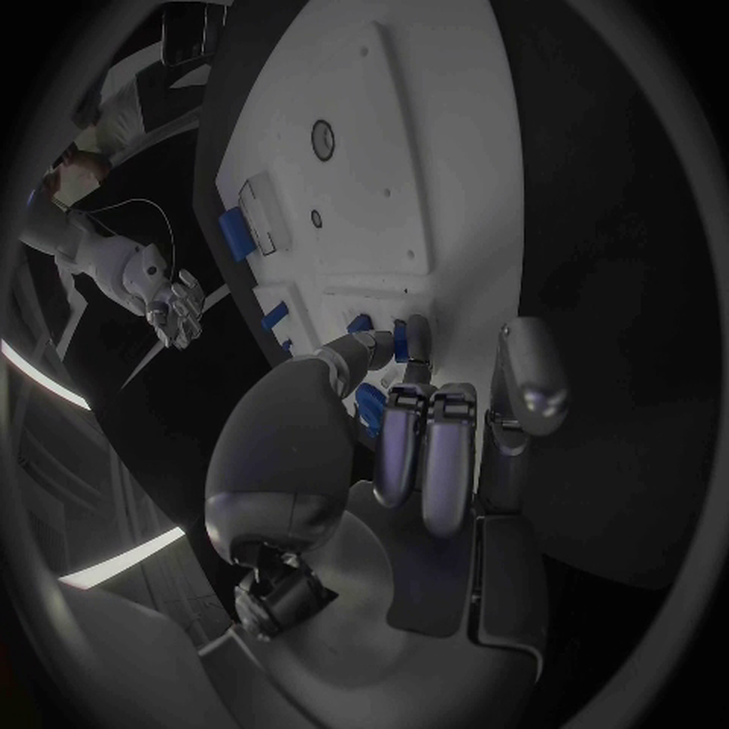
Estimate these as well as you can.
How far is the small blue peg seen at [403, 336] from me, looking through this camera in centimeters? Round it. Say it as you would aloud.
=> fourteen centimetres
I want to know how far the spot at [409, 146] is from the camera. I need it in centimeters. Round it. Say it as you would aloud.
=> eight centimetres
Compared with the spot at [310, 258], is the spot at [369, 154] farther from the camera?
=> no
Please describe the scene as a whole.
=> The scene is a dim, fisheye view in which a large grey and black robotic hand occupies the foreground and reaches over a pale surface bearing white and blue parts. Another, lighter robotic arm and hand appears at the left against a dark background. Bright strips of light are visible towards the lower left, and the edges of the view are dark and rounded.
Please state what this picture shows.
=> The picture shows a wrist-camera view of a dark robotic hand reaching towards small blue parts on a pale work surface, with a second robotic hand at the left.
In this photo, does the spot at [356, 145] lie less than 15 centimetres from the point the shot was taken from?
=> yes
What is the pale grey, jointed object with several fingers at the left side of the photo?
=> A robotic hand and arm
